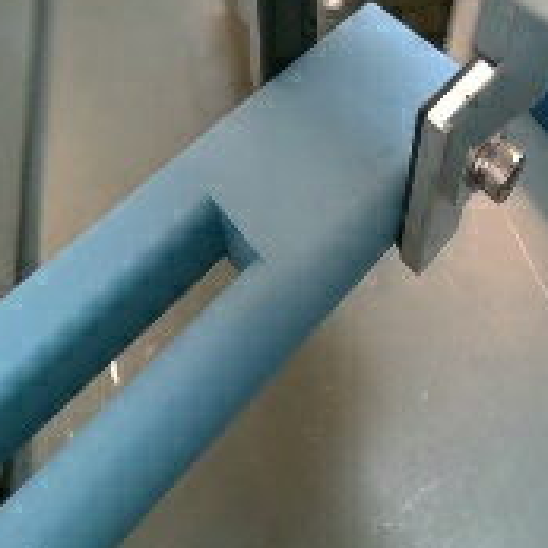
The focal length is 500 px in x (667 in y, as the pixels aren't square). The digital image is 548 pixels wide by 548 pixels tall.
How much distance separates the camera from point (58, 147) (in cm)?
29.3

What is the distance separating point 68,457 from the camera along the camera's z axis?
0.357 feet

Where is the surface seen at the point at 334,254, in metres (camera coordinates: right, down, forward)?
(0.016, -0.004, 0.129)

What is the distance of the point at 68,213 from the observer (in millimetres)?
269

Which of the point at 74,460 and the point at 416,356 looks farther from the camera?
the point at 416,356

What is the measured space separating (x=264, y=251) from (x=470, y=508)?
0.425 feet

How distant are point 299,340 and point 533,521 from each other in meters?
0.131

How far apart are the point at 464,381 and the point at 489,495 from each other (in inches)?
1.53

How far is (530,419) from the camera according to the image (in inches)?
8.24

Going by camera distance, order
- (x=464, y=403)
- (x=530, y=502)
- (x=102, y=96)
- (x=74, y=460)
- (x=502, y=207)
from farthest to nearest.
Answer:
(x=102, y=96) → (x=502, y=207) → (x=464, y=403) → (x=530, y=502) → (x=74, y=460)

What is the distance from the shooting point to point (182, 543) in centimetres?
19.3

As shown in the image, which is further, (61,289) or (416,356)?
(416,356)

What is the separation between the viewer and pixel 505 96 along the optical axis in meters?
0.103

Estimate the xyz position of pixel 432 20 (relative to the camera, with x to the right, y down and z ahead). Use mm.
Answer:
(83, -99, 250)

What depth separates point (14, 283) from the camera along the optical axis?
23.8 cm

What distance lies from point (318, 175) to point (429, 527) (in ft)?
0.396

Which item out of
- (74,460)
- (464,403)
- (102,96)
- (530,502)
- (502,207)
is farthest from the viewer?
(102,96)

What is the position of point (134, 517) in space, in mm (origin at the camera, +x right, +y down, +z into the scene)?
(-30, 40, 111)

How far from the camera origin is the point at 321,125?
5.69 inches

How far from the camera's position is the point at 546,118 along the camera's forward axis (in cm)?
28.9

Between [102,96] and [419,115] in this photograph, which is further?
[102,96]

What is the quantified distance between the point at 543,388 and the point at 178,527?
0.537 feet

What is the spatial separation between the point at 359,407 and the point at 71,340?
131mm
